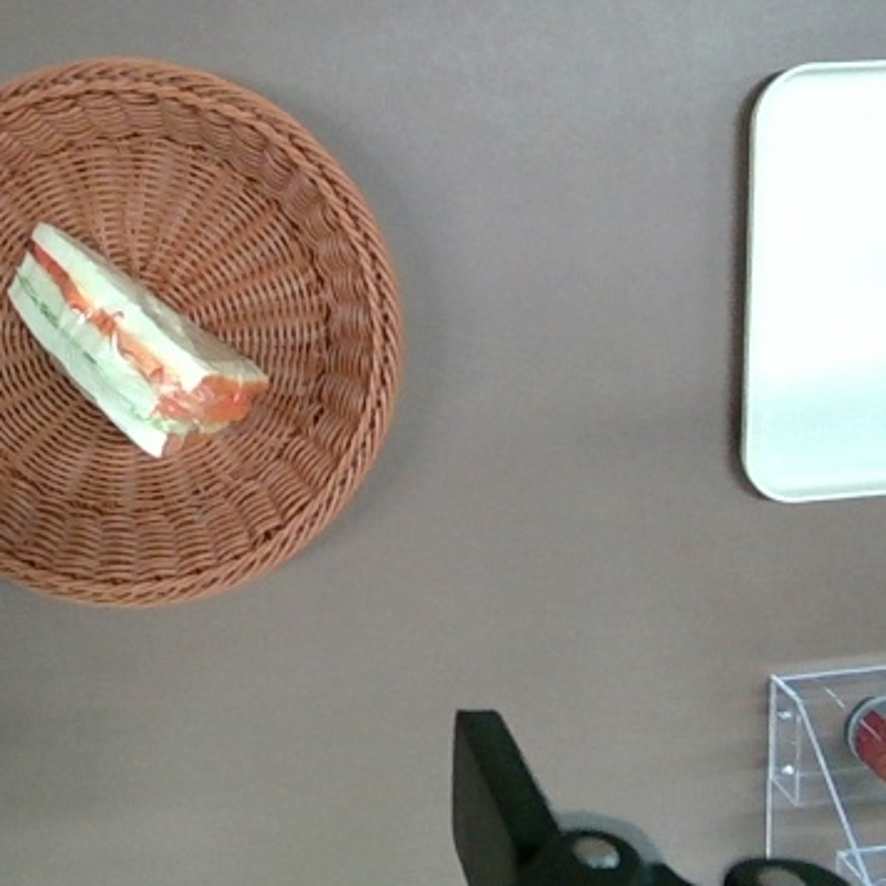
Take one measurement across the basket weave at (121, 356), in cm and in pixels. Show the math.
Real size ≈ 29.1 cm
Opposite edges: (121, 60), (121, 603)
Size in the image = 603 − 60 = 543 px
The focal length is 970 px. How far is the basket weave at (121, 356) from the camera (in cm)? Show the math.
Depth = focal length × real size / size in the image = 970 × 29.1 / 543 = 52.0 cm
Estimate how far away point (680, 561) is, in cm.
61.4
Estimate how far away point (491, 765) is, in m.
0.13
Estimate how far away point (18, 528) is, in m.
0.55
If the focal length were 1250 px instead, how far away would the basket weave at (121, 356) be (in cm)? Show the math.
Depth = focal length × real size / size in the image = 1250 × 29.1 / 543 = 67.0 cm
